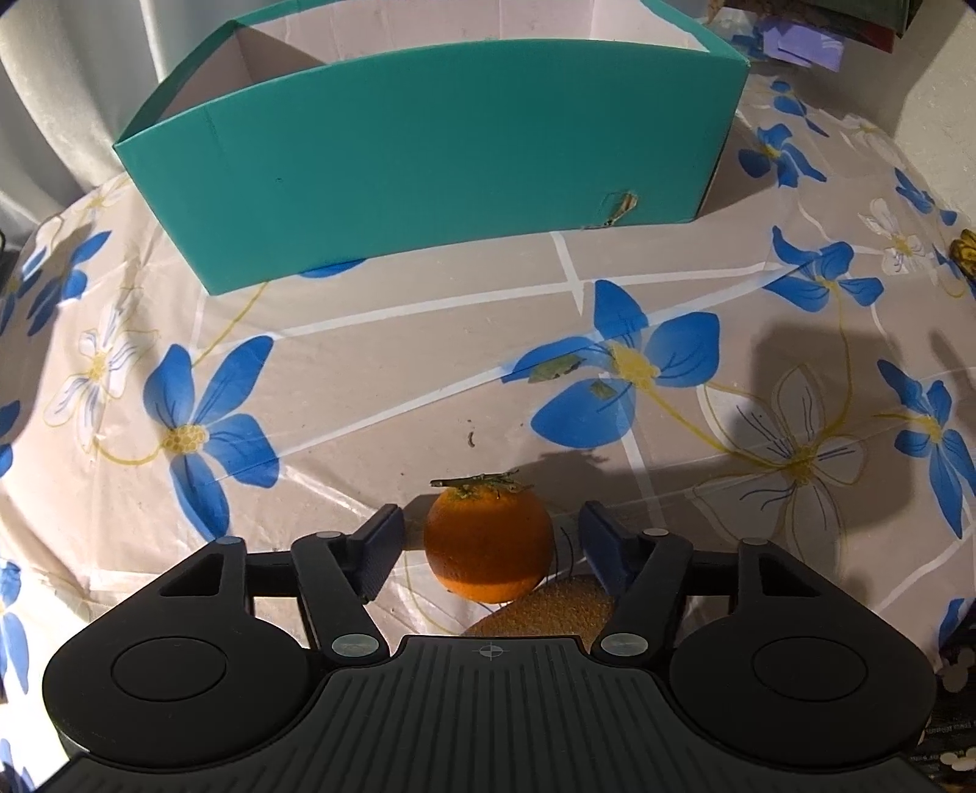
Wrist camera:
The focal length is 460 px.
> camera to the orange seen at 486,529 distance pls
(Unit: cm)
approx. 13.0 cm
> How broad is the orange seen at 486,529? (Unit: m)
approx. 0.039 m
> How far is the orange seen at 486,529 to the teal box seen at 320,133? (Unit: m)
approx. 0.159 m
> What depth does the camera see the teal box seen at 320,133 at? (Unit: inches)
approx. 5.9 in
